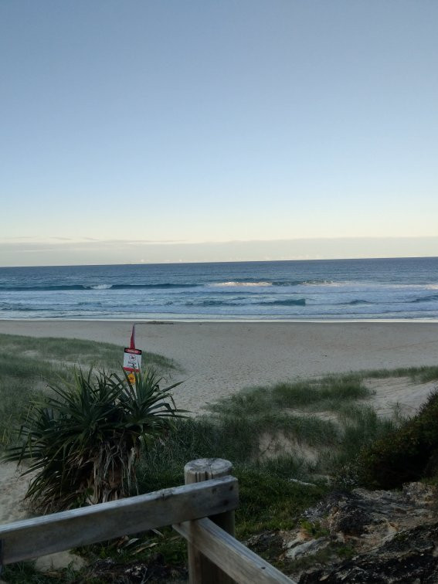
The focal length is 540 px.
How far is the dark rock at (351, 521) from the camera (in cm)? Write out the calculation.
Opposite edges: (334, 522), (373, 522)
Physical size ≈ 32.3 cm
Apparent size = 373 - 334 = 39 px
Distance from the camera = focal length × physical size / apparent size = 540 × 32.3 / 39 = 447.2 cm
